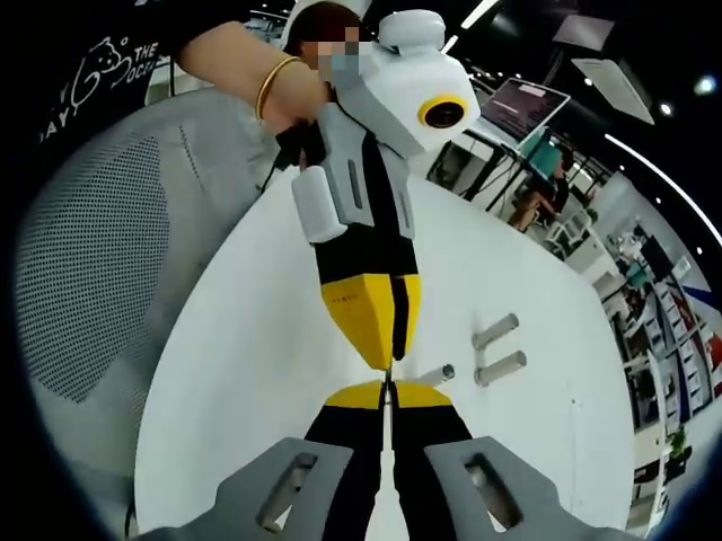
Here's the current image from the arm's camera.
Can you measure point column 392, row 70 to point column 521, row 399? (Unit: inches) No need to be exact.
14
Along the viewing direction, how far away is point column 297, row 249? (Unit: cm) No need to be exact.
26
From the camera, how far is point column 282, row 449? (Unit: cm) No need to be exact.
5
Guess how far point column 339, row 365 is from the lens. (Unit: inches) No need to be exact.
8
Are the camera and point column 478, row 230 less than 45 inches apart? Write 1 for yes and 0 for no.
1
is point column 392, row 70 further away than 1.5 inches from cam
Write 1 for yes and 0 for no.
1
